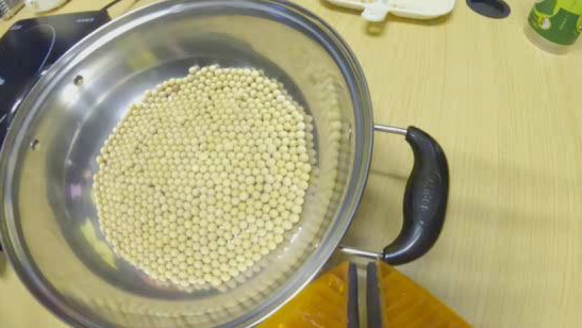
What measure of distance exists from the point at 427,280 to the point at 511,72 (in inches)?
9.03

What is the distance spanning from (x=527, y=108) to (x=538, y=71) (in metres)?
0.06

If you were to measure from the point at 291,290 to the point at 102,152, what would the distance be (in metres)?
0.22

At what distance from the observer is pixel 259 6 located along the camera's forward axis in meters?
0.22

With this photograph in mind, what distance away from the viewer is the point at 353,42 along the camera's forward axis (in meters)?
0.31

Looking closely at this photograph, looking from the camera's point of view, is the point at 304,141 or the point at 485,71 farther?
the point at 485,71

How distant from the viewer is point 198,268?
21.1cm

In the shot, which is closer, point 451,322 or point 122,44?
point 451,322

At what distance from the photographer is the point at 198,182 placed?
24.4 cm

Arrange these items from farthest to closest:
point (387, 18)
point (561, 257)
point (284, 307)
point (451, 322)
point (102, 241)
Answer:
point (387, 18)
point (102, 241)
point (561, 257)
point (284, 307)
point (451, 322)

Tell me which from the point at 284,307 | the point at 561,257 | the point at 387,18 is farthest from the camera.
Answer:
the point at 387,18

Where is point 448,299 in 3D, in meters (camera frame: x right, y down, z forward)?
(0.095, 0.101, 0.186)

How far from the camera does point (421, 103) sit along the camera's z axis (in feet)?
0.86

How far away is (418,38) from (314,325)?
1.009ft

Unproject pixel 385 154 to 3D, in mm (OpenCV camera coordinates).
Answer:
(70, -7, 246)

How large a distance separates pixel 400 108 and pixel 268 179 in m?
0.12

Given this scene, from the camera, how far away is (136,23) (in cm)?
24.5

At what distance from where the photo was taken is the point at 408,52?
0.964 ft

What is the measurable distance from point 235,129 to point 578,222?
0.905 ft

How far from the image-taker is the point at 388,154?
24.6 cm

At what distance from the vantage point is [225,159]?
0.814ft

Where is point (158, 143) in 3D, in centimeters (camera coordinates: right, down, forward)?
(-10.8, -1.7, 26.1)

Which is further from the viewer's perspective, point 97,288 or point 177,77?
point 177,77
